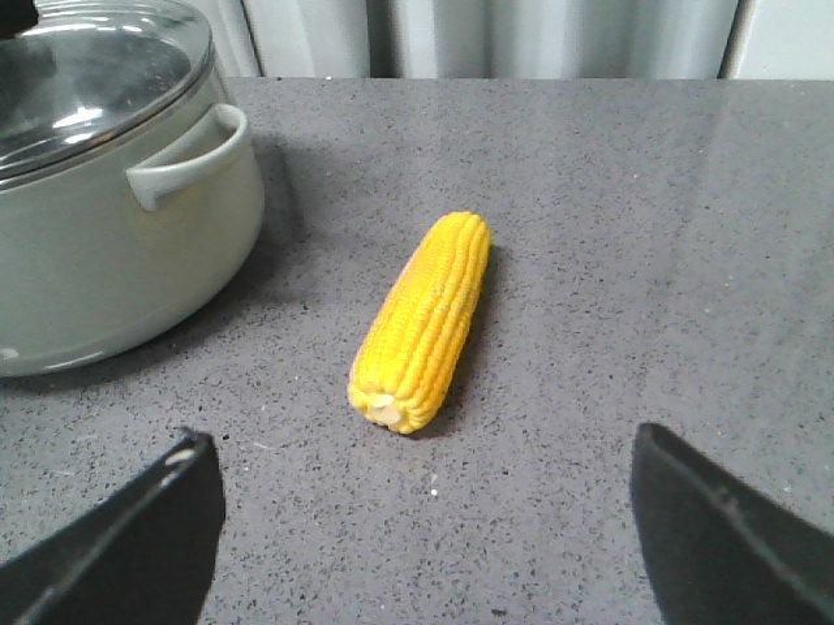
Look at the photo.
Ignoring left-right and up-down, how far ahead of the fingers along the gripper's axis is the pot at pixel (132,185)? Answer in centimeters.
20.5

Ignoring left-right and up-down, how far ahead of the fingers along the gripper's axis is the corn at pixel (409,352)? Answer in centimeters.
18.7

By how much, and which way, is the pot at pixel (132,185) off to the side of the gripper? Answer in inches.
5.3 to the left

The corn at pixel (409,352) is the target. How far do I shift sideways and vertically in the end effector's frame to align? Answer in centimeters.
0.4 to the left, then 6.4 down

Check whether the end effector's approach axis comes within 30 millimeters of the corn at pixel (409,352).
no

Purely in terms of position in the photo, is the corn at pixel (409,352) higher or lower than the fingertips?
higher

